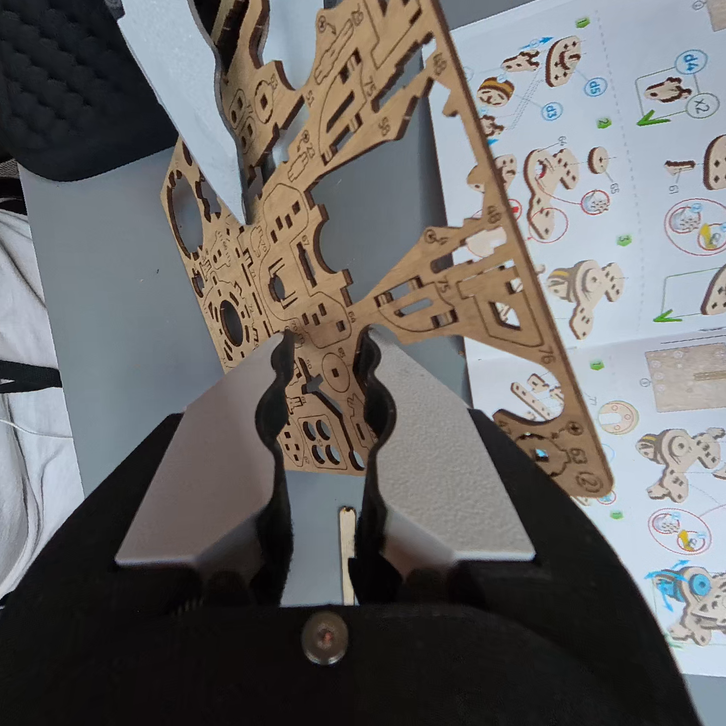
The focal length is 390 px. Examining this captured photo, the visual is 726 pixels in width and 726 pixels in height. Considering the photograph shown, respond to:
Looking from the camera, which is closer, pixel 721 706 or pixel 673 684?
pixel 673 684

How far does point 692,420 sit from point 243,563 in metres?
0.190

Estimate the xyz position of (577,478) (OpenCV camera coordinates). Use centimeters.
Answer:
(5.0, 2.7, 9.6)

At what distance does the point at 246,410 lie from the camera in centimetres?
9.2

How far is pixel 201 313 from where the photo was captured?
224 mm

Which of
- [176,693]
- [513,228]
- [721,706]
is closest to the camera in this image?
[176,693]

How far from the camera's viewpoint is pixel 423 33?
83mm

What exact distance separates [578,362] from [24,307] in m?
0.361

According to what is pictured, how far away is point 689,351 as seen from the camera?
0.175 m

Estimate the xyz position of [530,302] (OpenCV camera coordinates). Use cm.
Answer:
(3.5, -1.3, 8.7)

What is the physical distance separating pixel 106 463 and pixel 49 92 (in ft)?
0.745

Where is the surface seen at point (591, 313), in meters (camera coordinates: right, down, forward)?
(0.096, -0.021, 0.175)

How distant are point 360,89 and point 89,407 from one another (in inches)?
10.07

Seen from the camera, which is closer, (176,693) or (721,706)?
(176,693)

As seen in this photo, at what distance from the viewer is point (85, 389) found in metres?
0.246

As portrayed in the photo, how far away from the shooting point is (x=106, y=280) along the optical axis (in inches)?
9.27

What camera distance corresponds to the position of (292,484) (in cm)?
22.1

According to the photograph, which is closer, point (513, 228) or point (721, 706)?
point (513, 228)

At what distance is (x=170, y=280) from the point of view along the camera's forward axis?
226 mm

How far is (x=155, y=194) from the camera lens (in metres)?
0.223

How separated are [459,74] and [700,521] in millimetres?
203

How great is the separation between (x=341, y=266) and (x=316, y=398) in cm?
8.3

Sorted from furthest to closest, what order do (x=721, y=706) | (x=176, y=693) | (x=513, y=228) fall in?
(x=721, y=706) → (x=513, y=228) → (x=176, y=693)
